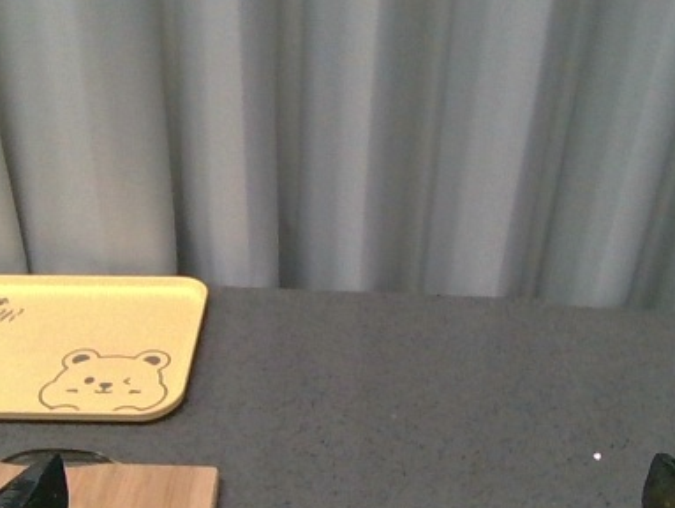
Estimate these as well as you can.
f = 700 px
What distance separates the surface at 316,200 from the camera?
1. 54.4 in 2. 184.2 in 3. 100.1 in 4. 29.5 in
4
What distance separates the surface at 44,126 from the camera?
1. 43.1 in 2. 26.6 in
2
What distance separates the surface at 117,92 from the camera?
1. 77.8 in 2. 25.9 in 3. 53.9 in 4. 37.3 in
2
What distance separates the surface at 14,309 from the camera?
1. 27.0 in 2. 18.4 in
1
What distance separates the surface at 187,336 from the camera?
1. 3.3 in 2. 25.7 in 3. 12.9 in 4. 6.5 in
2
